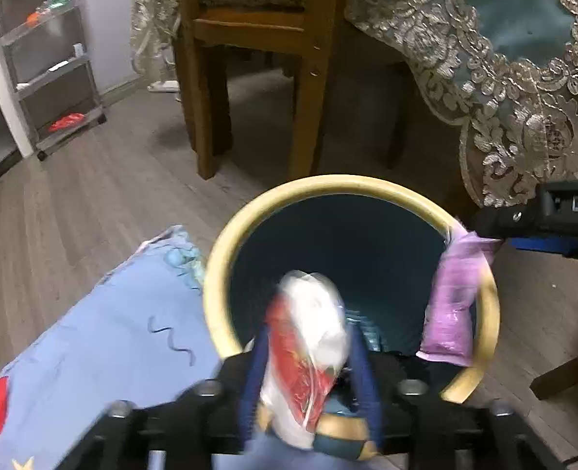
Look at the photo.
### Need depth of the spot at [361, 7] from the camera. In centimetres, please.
29

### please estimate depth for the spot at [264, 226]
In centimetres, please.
30

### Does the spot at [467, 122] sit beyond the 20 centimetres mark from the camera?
Yes

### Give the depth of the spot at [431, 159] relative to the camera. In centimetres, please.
81

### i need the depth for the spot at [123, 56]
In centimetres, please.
106

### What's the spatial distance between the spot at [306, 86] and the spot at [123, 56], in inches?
49

